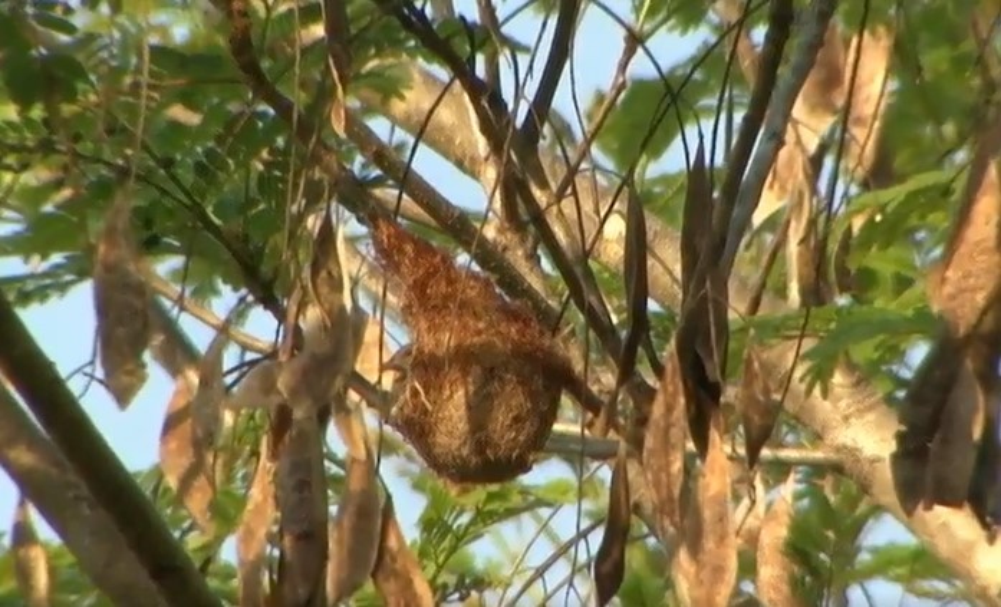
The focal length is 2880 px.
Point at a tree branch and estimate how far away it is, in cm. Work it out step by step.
Location: (609, 449)
Edges: (546, 444), (839, 458)
Span in the image = √((839 - 546)² + (458 - 444)²) = 293 px
Real span ≈ 18.0 cm
Distance = focal length · real span / span in the image = 2880 · 18.0 / 293 = 176.9 cm
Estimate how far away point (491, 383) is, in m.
1.35
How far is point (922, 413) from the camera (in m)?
1.18
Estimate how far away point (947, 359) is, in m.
1.16
